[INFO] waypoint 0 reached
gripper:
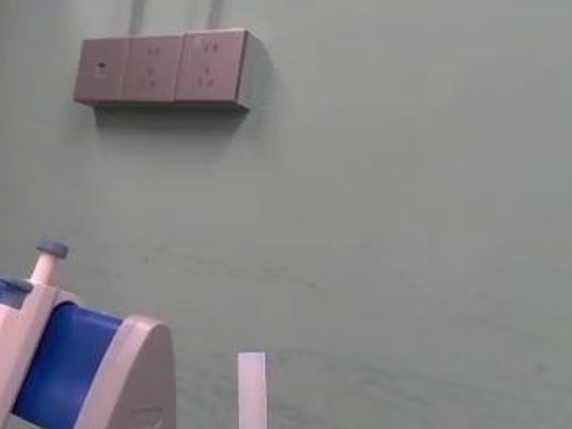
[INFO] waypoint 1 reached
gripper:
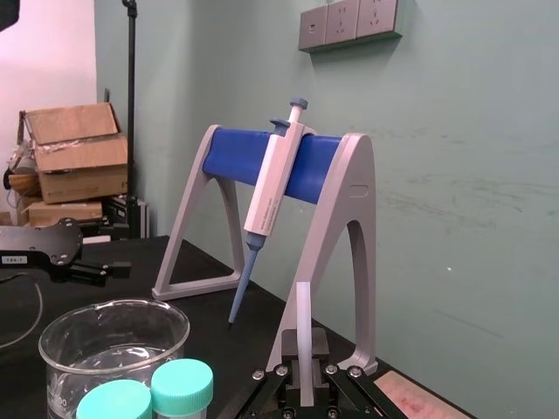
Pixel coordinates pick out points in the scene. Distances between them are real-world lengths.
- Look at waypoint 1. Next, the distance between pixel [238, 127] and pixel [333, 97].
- 15.4 inches.
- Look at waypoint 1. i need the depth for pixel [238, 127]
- 43.5 inches.
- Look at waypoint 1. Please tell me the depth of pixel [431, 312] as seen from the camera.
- 26.2 inches.
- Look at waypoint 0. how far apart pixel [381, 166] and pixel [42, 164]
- 20.0 inches.
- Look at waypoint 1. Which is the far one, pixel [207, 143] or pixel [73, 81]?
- Pixel [73, 81].
